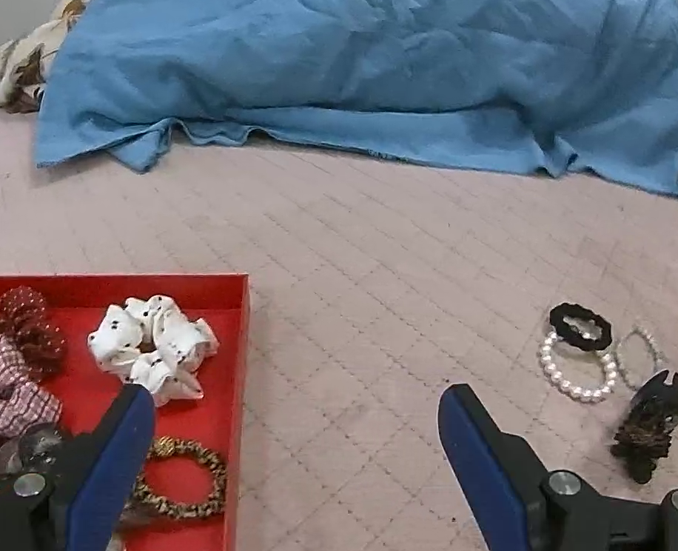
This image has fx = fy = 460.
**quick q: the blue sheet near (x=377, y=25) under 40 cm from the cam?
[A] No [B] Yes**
A

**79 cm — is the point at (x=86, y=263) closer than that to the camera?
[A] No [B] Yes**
B

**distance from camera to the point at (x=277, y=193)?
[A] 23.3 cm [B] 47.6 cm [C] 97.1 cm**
B

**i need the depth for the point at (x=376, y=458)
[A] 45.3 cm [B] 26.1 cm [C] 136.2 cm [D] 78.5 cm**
B

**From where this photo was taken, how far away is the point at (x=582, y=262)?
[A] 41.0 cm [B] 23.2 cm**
A

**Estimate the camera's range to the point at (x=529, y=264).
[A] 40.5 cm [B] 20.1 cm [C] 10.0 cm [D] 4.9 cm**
A

